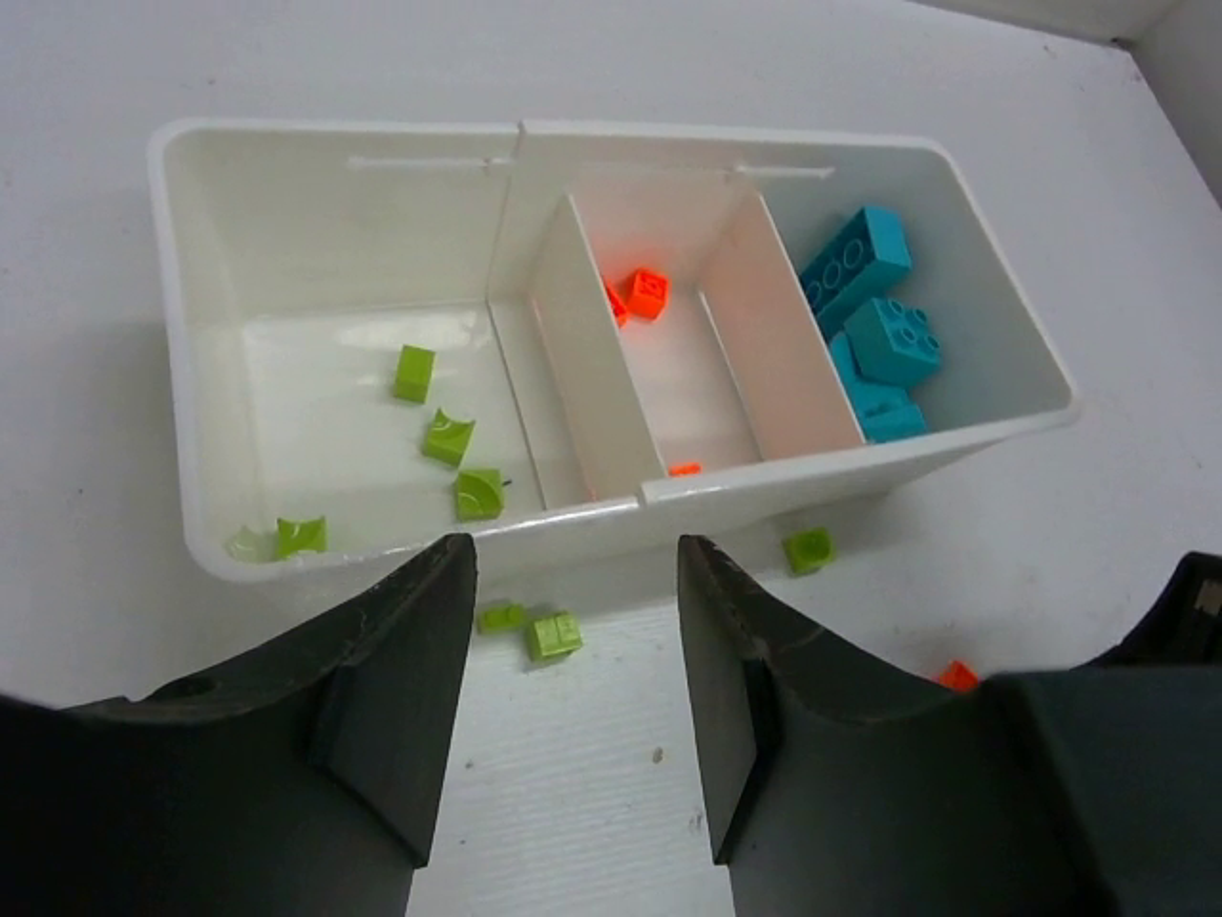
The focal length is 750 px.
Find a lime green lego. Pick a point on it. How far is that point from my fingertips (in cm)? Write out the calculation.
Where the fingertips would meet: at (586, 550), depth ≈ 14.9 cm
Lime green lego: at (413, 373), depth ≈ 29.2 cm
Forward = object depth - fingertip depth = 29.2 - 14.9 = 14.3 cm
Right of the fingertips ≈ -7.3 cm
Down from the fingertips ≈ -5.4 cm
Total distance = √(forward² + right² + down²) = √(14.3² + (-7.3)² + (-5.4)²) = 16.9 cm
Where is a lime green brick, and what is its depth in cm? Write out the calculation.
Position in the image: (478, 486)
Edges: (455, 495), (503, 495)
Apparent span = 503 - 455 = 48 px
Actual span ≈ 1.8 cm
Distance = focal length · actual span / apparent span = 750 · 1.8 / 48 = 28.1 cm
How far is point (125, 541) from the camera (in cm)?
25.2
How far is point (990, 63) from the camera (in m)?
0.57
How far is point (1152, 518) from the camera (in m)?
0.42
